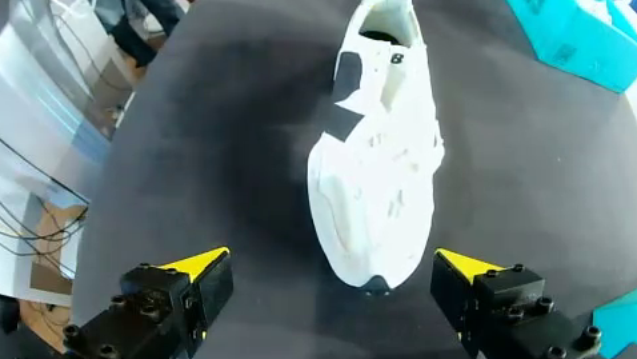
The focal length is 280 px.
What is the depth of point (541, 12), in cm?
35.7
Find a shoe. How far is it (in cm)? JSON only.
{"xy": [376, 156], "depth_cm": 20.2}
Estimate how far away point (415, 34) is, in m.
0.259
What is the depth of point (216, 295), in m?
0.087
